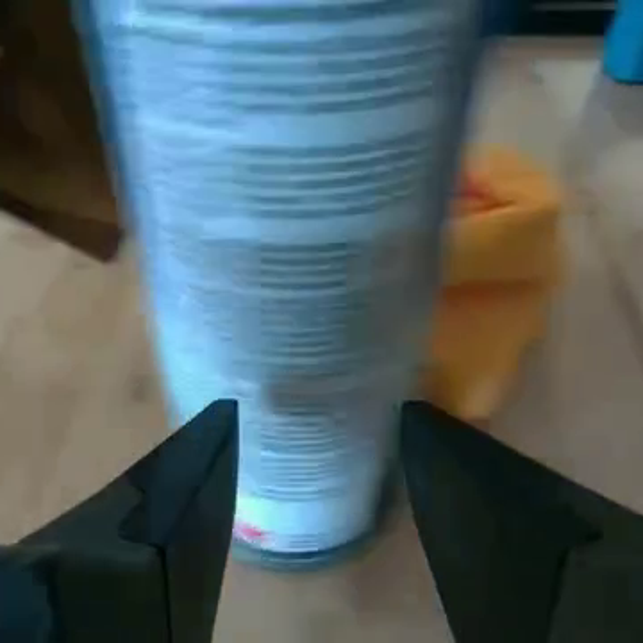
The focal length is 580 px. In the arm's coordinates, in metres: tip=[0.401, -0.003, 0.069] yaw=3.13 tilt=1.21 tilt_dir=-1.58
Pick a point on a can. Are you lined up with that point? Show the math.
Can: at (286, 99)
Where the gripper would land if it went straight down: (309, 616)
Gap right in the picture ≈ -0.005 m
Gap up in the picture ≈ 0.010 m
Picture right, in the arm's axes = (cos(yaw), sin(yaw)) = (cos(3.13), sin(3.13)) = (-1.000, 0.012)
Picture up, in the arm's axes = (-sin(yaw), cos(yaw)) = (-0.012, -1.000)
Move = gap right · picture right + gap up · picture up = -0.005 · (-1.000, 0.012) + 0.010 · (-0.012, -1.000) = (0.005, -0.010) m
Target = tip + move = (0.401, -0.003) + (0.005, -0.010) = (0.406, -0.013) m
Length of the move = √(0.005² + (-0.010)²) = 0.011 m
Lined up (within 0.02 m)? 0.011 < 0.02, so yes
